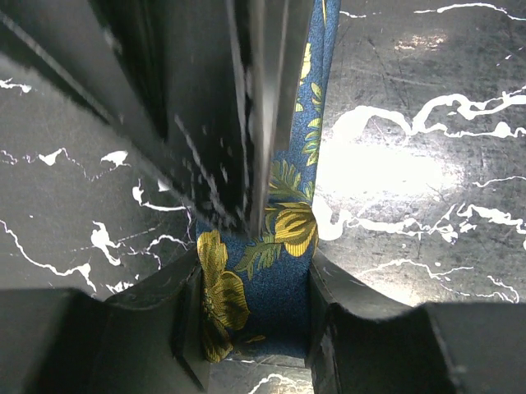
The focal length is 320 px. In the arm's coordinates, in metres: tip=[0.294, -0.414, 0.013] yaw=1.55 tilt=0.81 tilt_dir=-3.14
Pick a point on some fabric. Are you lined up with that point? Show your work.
Fabric: pixel (255, 279)
Spot straight below the gripper: (260, 241)
Error right in the picture ≈ 0.000 m
Error up in the picture ≈ -0.003 m
Picture right, in the arm's axes = (cos(yaw), sin(yaw)) = (cos(1.55), sin(1.55)) = (0.021, 1.000)
Picture up, in the arm's axes = (-sin(yaw), cos(yaw)) = (-1.000, 0.021)
Move = error right · picture right + error up · picture up = 0.000 · (0.021, 1.000) + (-0.003) · (-1.000, 0.021) = (0.003, 0.000) m
New position = tip + move = (0.294, -0.414) + (0.003, 0.000) = (0.297, -0.414) m
Distance to move = √(0.003² + 0.000²) = 0.003 m
Lined up (within 0.02 m)? 0.003 < 0.02, so yes
